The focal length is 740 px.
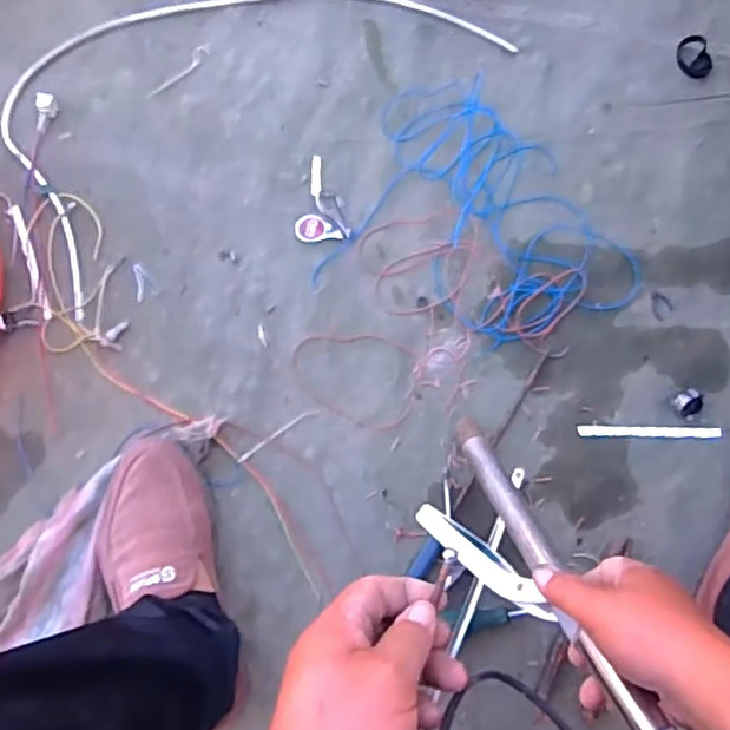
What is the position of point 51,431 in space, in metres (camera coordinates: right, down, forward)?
(-0.291, 0.061, 0.727)

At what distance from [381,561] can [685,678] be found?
355 mm

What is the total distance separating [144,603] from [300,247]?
1.121 ft

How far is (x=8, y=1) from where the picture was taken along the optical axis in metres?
0.73

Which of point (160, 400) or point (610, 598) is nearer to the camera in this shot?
point (610, 598)

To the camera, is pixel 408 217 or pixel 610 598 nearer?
pixel 610 598

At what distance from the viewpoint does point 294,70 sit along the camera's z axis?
726 millimetres

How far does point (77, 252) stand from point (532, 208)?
44.1cm

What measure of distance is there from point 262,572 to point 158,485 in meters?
0.13

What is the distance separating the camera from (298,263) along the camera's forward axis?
2.370 feet

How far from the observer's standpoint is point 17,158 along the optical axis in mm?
729

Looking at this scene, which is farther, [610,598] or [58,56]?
[58,56]

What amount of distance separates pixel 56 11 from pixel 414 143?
36.9 centimetres

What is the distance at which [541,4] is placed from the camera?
71.5 cm

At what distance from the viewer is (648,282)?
0.69 meters

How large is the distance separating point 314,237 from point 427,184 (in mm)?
121

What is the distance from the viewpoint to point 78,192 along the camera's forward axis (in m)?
0.73

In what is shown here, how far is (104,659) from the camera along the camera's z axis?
0.52 meters

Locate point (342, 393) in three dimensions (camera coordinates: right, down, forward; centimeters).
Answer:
(-1.9, 2.6, 71.6)

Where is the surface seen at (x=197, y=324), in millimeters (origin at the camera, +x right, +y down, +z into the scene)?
(-157, -39, 723)

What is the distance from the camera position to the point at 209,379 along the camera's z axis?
0.72 m
